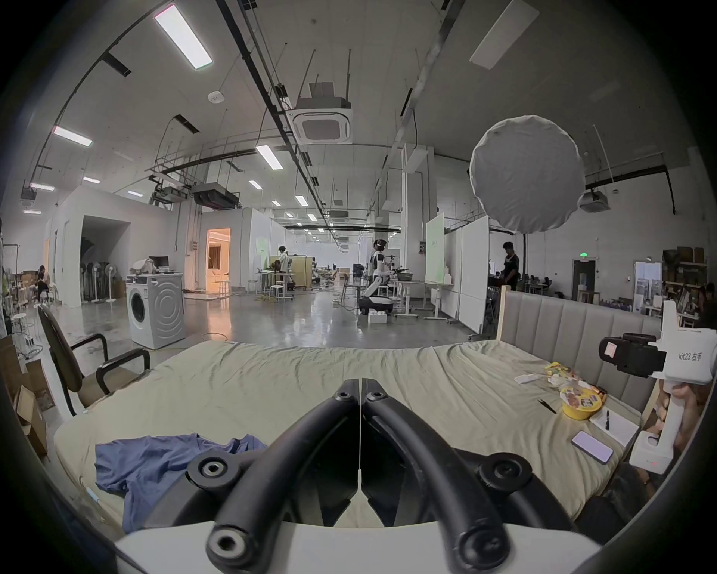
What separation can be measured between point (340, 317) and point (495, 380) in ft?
11.555

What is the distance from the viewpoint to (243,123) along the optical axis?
13.653ft

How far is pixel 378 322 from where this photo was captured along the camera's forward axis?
3726mm

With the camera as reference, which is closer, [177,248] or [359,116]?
[359,116]

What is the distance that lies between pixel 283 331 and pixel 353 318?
1418 millimetres

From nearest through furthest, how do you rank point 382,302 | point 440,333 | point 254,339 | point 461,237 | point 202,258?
1. point 254,339
2. point 440,333
3. point 461,237
4. point 382,302
5. point 202,258

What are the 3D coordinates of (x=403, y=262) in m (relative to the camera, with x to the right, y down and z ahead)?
(1.329, -0.745, 6.151)

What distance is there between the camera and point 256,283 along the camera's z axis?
6.664 meters

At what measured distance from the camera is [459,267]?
3641 mm

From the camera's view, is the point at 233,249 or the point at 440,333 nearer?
the point at 440,333

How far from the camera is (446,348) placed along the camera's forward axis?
1.162 meters

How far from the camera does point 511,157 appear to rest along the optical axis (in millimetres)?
905

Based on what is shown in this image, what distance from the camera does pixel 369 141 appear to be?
5.676 m

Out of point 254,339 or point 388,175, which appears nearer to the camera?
point 254,339

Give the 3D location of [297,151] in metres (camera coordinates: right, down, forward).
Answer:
(-1.524, -3.377, 4.458)

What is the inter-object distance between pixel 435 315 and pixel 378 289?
132.3 centimetres

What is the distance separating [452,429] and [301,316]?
3.901 m

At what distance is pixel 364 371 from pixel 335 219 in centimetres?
757.8

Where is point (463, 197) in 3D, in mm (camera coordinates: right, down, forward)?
(3949, -3376, 6915)

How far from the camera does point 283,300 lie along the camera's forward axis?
18.637 feet

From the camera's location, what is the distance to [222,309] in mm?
4202

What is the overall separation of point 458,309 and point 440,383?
322.7 cm

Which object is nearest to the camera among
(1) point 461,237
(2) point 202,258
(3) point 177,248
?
(1) point 461,237
